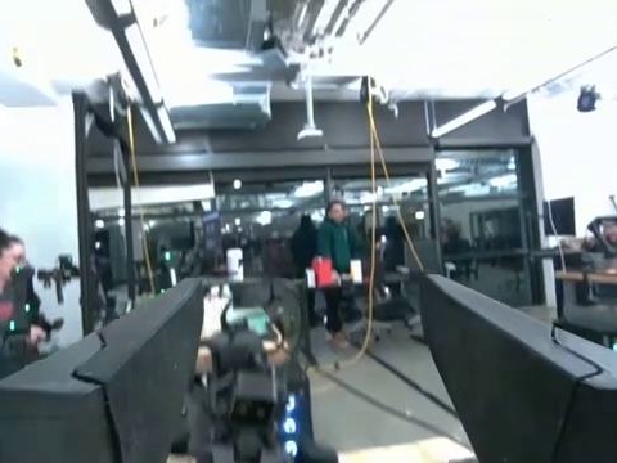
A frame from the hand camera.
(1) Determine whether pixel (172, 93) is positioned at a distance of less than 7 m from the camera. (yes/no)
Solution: yes
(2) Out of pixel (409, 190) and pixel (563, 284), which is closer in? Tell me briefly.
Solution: It's pixel (563, 284).
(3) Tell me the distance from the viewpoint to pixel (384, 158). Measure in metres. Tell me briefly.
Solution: Estimated at 5.02 m.
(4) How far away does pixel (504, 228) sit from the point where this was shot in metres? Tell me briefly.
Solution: Approximately 5.29 m.
